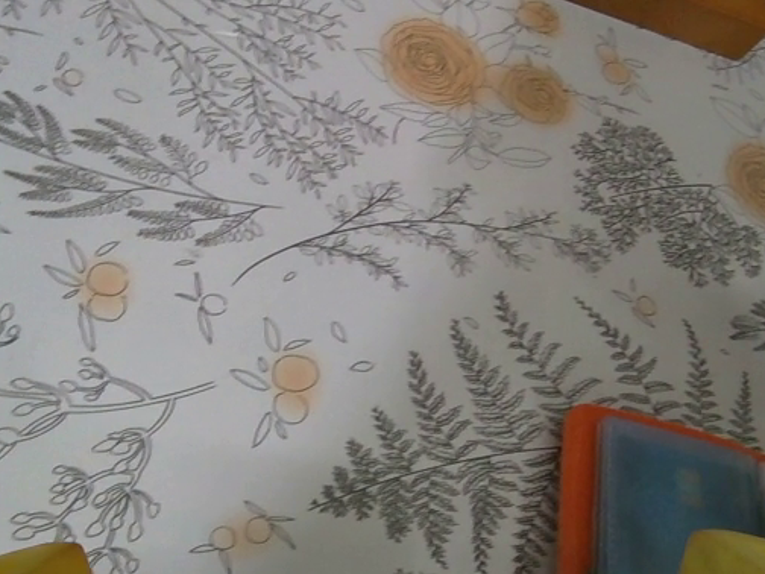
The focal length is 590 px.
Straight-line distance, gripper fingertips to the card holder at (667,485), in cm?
10.9 centimeters

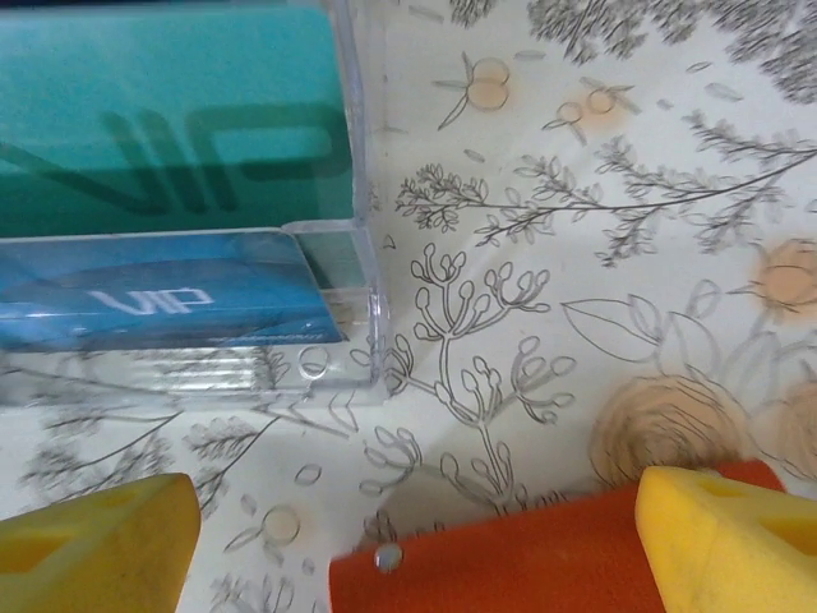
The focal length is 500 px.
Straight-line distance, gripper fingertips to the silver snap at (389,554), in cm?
2.7 centimeters

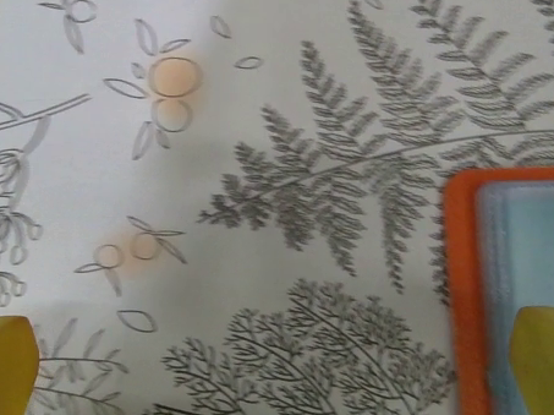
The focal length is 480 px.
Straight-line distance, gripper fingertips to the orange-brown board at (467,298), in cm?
5.6 centimeters

